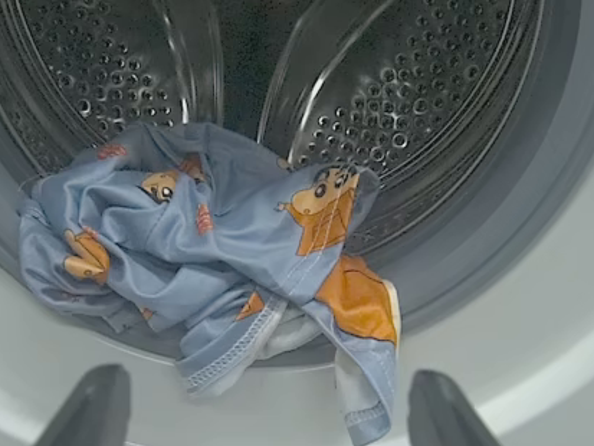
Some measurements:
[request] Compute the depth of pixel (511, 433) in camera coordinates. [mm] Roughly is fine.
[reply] Roughly 370 mm.
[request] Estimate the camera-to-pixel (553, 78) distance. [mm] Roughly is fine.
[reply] Roughly 320 mm.
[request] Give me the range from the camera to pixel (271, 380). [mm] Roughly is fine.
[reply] Roughly 377 mm.
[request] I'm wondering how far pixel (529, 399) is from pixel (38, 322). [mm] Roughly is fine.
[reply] Roughly 260 mm.
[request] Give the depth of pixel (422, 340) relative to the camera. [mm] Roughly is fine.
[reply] Roughly 369 mm.
